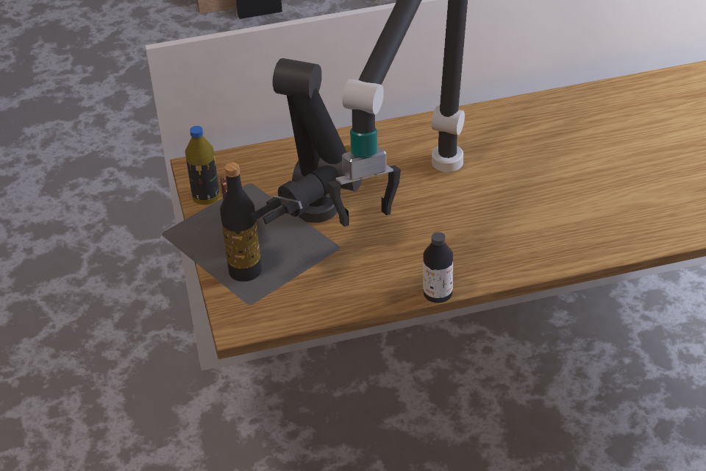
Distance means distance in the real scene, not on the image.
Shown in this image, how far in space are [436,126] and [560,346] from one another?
1057 mm

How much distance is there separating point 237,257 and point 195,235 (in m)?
0.22

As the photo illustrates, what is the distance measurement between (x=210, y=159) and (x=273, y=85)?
356mm

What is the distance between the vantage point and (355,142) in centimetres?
254.8

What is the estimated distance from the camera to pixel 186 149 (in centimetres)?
301.2

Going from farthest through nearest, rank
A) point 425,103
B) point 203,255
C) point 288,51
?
point 425,103 > point 288,51 > point 203,255

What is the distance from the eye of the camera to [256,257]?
2855 mm

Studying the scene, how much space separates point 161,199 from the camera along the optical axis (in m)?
4.43

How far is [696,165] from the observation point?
313.0 centimetres

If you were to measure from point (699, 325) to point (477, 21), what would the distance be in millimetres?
1264

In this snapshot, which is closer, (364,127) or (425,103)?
(364,127)

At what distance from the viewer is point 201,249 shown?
2.97 meters

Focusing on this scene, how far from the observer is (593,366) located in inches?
148.47

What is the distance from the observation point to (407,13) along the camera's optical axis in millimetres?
2593

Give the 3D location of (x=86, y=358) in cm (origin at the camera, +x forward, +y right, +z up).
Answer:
(387.1, -80.9, -37.4)

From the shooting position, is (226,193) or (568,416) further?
(568,416)

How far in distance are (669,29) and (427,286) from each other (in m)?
1.15

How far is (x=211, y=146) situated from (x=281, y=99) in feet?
1.04

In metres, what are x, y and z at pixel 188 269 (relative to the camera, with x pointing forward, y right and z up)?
(3.547, -0.457, -0.095)

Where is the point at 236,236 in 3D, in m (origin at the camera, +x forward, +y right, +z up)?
(2.791, -0.255, -0.002)

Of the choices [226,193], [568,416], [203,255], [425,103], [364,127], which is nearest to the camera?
[364,127]

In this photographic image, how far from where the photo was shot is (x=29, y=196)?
4466 mm

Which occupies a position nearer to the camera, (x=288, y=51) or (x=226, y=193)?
(x=226, y=193)
